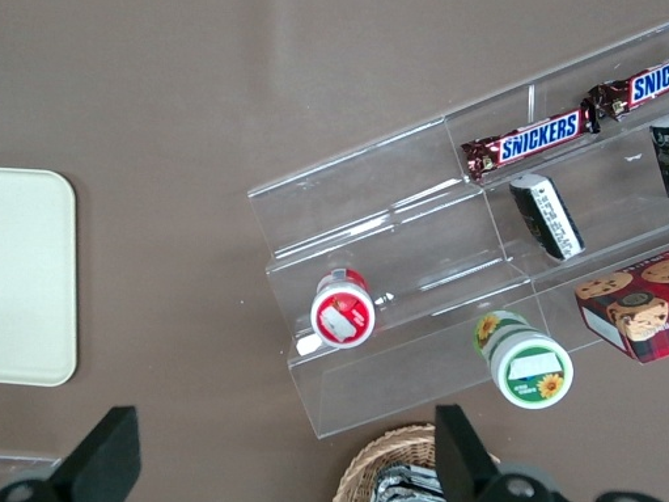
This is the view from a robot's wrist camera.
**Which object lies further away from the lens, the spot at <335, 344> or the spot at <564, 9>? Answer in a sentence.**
Between the spot at <335, 344> and the spot at <564, 9>, the one lying at greater depth is the spot at <564, 9>.

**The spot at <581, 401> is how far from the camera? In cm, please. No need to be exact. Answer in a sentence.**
The scene depth at the spot at <581, 401> is 61 cm.

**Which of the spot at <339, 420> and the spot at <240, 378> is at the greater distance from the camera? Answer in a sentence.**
Between the spot at <339, 420> and the spot at <240, 378>, the more distant from the lens is the spot at <240, 378>.

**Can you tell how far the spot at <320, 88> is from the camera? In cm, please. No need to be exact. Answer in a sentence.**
By my estimate, the spot at <320, 88> is 55 cm from the camera.

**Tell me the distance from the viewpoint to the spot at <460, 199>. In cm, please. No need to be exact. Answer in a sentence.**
The camera sees the spot at <460, 199> at a depth of 56 cm.

